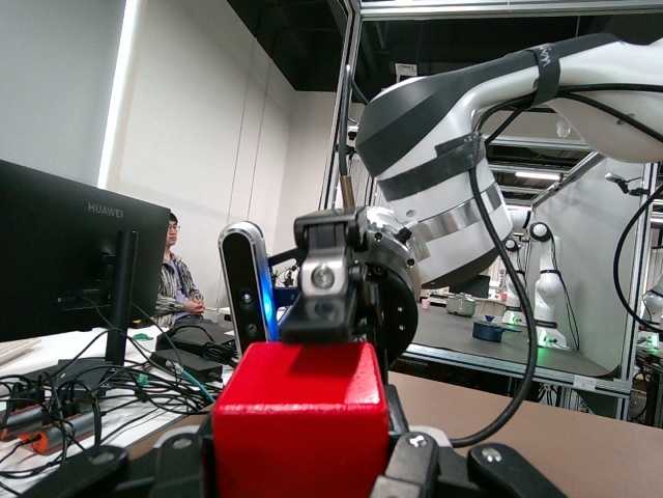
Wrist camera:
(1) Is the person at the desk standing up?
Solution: No, the person is sitting down.
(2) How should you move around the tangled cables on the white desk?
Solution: Slowly, without snagging or pulling them
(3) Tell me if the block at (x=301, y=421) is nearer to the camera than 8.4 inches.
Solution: yes
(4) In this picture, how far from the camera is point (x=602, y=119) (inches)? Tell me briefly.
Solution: 14.8 inches.
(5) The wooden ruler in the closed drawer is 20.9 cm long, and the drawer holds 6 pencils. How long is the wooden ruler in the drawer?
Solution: 20.9 cm
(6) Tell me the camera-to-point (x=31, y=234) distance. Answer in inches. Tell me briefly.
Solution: Depth: 29.6 inches.
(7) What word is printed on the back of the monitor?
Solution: HUAWEI
